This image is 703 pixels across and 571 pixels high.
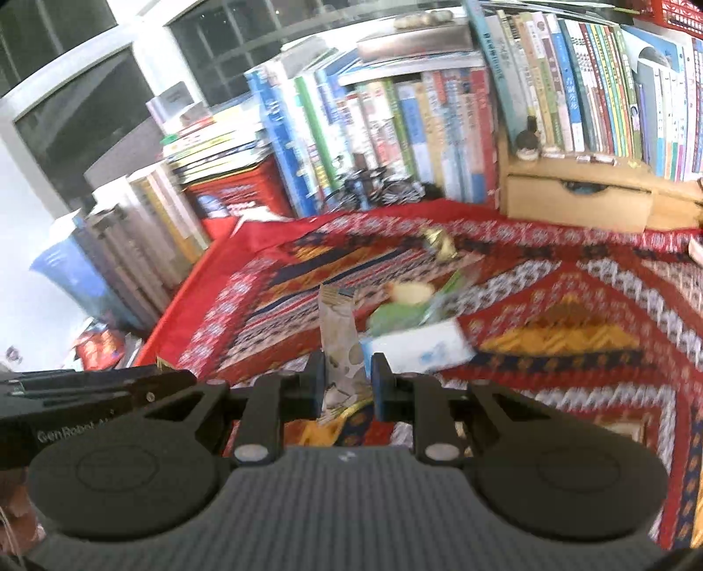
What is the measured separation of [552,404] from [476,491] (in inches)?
11.75

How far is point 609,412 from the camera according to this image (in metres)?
0.23

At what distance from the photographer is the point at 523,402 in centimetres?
7.1

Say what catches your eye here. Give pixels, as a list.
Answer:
- clear speckled snack wrapper [338, 342]

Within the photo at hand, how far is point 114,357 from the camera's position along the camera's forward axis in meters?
0.41

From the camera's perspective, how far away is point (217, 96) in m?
0.77

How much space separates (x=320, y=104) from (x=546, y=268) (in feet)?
1.30

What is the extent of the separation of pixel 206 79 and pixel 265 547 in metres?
0.98

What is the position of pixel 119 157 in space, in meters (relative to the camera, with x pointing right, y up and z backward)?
(-0.538, 0.289, -0.596)

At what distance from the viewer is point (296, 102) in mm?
435

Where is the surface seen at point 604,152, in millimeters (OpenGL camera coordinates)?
(393, 196, -361)

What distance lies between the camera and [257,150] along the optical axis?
1.607 feet

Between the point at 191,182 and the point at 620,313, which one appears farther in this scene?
the point at 191,182

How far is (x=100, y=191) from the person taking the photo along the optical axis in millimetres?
508

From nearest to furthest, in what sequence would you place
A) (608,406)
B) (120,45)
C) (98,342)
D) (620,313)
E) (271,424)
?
(271,424), (608,406), (620,313), (98,342), (120,45)

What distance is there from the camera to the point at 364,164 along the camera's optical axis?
1.672 ft

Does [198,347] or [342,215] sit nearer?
[198,347]

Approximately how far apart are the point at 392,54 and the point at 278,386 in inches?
17.77
